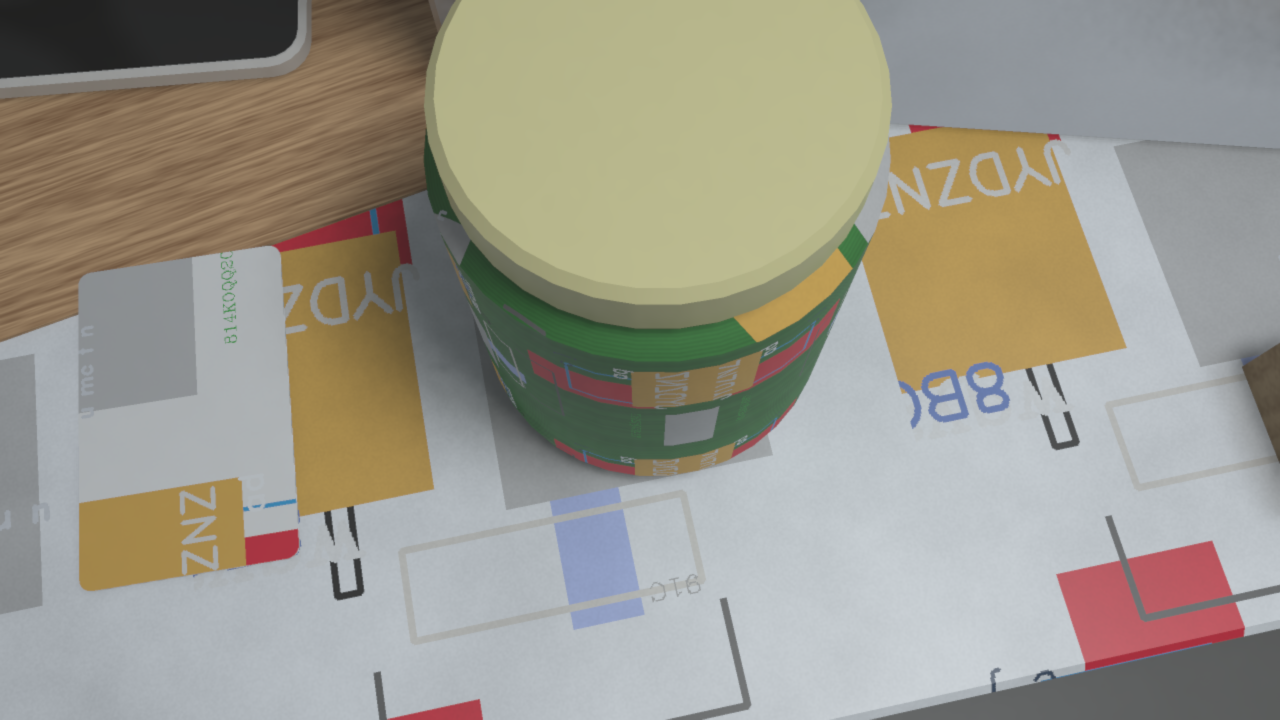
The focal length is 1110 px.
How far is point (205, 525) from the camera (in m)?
0.278
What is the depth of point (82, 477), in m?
0.282
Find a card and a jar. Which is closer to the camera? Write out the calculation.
Card: at (184, 420), depth: about 28.7 cm
Jar: at (656, 208), depth: about 18.3 cm
Compare the depths: 18.3 < 28.7
Closer to the camera: jar
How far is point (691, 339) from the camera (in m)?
0.193
